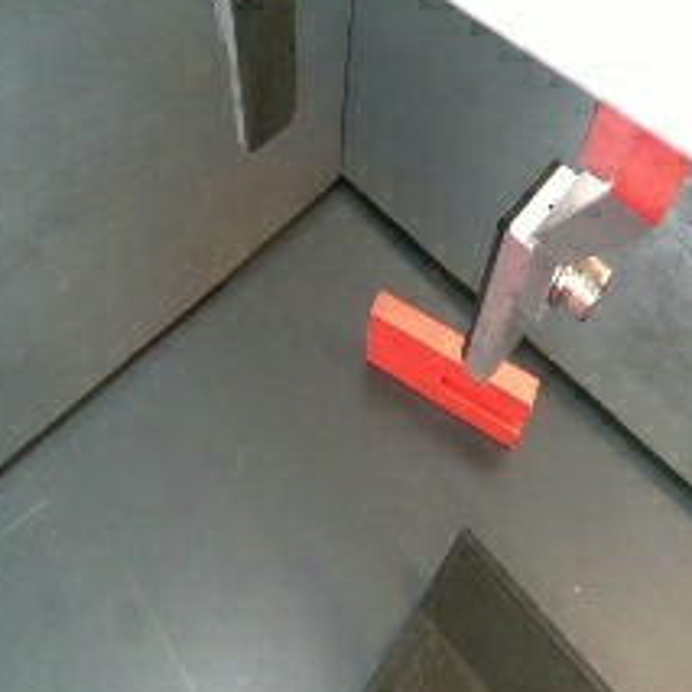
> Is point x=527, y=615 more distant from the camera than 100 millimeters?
Yes
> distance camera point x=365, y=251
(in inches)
15.1 inches
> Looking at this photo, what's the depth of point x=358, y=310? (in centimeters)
35.8 centimeters
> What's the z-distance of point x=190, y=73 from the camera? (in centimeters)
33.3 centimeters
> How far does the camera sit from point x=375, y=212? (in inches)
15.8 inches
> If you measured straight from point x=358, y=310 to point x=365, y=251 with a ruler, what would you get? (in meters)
0.042 meters
